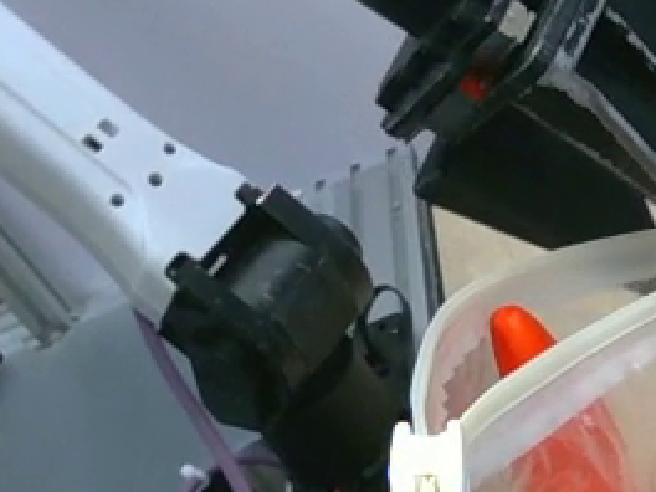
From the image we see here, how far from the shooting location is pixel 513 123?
30.0 cm

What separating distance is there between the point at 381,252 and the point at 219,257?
24.8 centimetres

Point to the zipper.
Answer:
(634, 329)

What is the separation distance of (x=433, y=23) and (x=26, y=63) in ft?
0.809

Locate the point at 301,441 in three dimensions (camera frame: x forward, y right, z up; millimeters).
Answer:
(507, -11, -91)

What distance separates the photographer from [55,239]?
81.2 centimetres

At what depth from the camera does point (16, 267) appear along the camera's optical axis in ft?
2.655

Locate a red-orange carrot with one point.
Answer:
(562, 478)

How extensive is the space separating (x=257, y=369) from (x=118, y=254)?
75mm

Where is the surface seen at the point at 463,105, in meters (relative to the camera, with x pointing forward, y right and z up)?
(0.272, 0.035, 0.035)

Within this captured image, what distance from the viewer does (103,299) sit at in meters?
0.830

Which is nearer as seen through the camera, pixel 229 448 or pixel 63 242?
pixel 229 448

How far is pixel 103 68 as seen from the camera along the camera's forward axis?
758 millimetres

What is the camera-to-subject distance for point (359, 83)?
75.9cm

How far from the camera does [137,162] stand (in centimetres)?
47.0

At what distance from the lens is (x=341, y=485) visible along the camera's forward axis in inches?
20.56

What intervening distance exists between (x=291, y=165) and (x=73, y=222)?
338mm
